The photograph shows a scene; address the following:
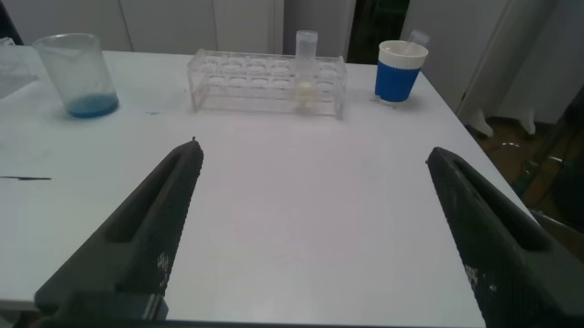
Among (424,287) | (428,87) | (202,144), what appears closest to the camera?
(424,287)

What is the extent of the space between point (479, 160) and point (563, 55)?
1731 millimetres

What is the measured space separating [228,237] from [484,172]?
1.088ft

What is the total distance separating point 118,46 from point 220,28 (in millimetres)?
486

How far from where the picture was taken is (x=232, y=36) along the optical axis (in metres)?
1.277

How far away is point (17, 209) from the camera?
307mm

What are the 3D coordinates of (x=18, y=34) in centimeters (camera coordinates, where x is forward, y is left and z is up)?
(121.1, 112.4, 53.3)

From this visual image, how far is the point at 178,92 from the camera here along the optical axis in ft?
1.709

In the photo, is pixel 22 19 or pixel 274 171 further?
pixel 22 19

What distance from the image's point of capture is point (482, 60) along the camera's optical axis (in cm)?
140.5

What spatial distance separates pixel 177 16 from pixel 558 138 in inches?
58.35

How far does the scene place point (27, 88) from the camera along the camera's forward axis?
50.8 centimetres

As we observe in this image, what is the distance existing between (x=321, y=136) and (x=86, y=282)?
387mm

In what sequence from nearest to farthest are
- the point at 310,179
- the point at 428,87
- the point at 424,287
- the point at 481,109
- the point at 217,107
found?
1. the point at 424,287
2. the point at 310,179
3. the point at 217,107
4. the point at 428,87
5. the point at 481,109

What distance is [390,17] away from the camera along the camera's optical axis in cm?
230.4

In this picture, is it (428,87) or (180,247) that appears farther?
(428,87)

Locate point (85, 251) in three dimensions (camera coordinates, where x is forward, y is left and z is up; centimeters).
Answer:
(7.2, 5.1, -2.2)

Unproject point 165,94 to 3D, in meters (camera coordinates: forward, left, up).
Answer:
(0.513, 0.219, 0.120)

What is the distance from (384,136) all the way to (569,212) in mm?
1304

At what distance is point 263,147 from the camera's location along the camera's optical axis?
0.405 metres

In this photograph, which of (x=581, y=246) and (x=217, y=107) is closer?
(x=217, y=107)

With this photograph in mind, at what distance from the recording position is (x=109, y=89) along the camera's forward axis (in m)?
0.446

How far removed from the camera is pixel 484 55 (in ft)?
4.559
